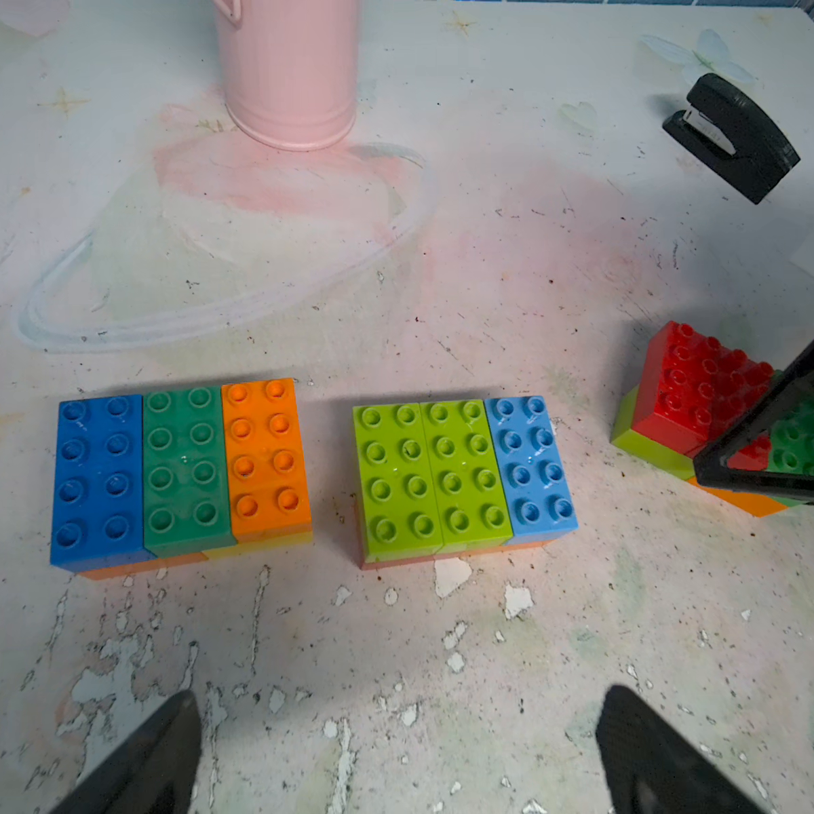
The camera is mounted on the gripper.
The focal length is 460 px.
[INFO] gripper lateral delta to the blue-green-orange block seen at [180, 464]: Left 91mm
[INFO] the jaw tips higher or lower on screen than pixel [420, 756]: Higher
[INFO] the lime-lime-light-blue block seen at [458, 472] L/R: Right
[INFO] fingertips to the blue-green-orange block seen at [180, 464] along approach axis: 100mm
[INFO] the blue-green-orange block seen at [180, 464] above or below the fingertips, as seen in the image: Above
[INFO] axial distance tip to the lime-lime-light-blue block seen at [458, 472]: 113mm
